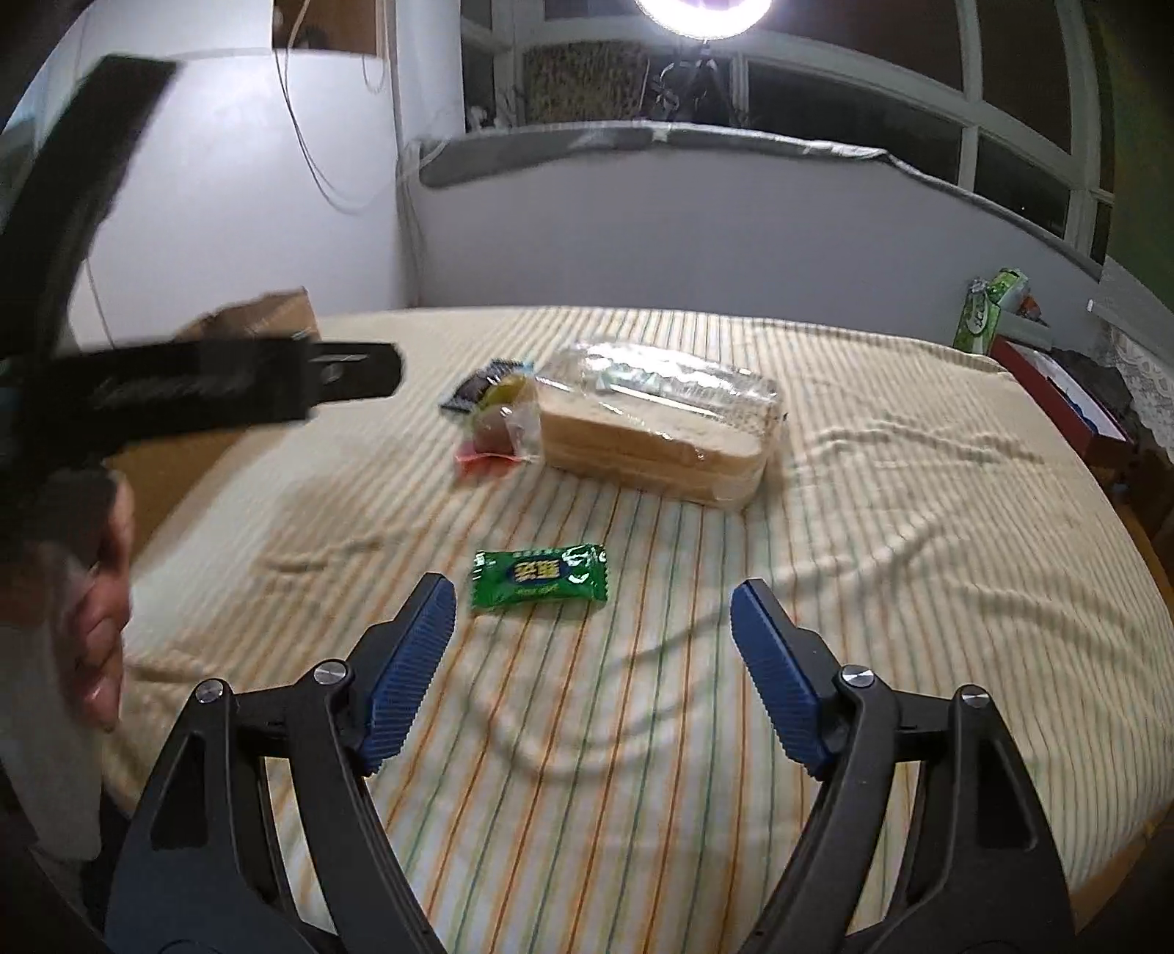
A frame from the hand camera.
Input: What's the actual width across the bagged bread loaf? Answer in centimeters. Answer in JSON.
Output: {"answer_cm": 10.6}
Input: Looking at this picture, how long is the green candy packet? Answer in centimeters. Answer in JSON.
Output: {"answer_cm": 4.9}
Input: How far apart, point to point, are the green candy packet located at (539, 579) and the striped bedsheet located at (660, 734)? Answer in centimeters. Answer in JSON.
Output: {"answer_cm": 6.7}
